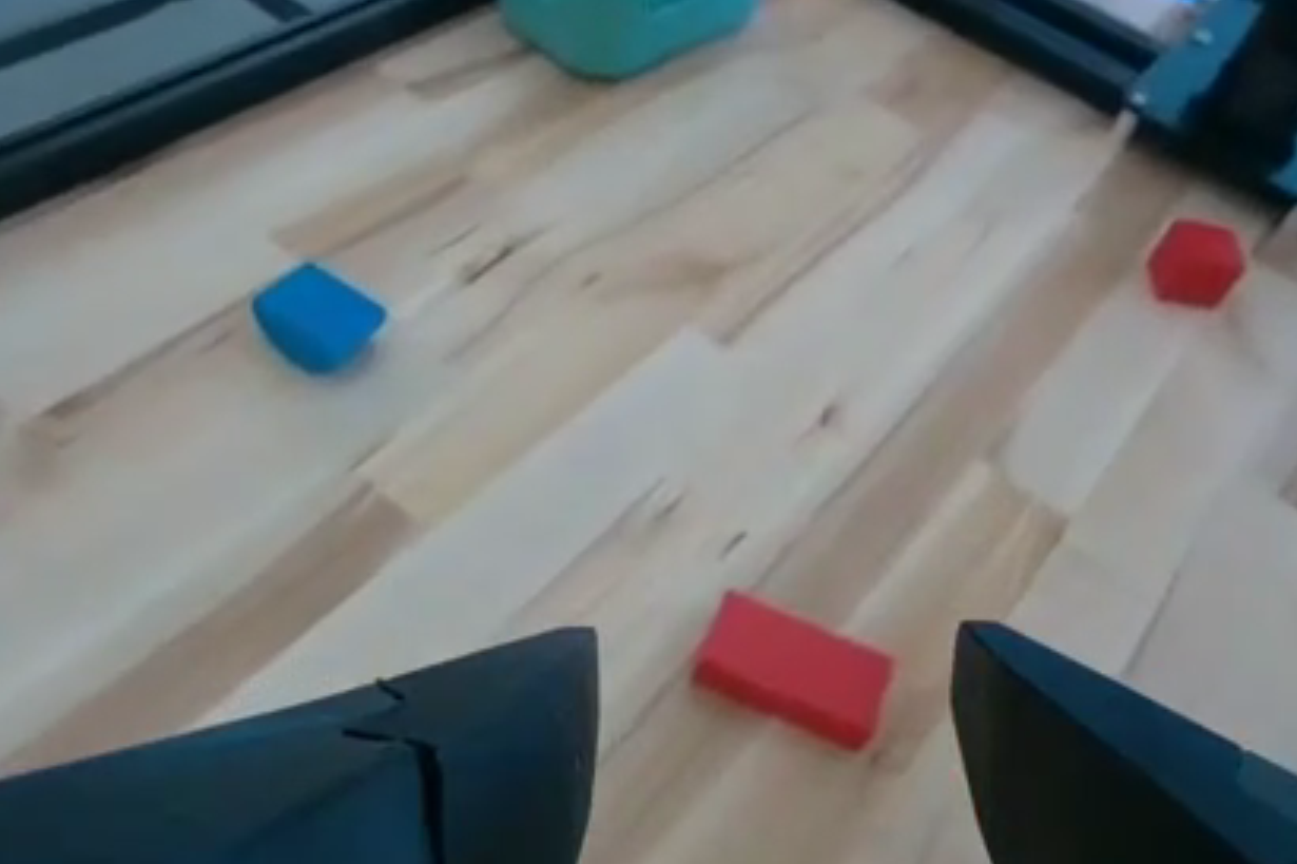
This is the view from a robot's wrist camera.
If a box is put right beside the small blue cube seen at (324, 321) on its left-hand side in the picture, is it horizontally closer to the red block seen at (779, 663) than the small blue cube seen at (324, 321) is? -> no
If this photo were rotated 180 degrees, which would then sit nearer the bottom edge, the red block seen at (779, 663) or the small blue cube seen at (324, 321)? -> the small blue cube
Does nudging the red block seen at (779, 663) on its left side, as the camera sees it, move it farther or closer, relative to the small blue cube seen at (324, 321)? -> farther
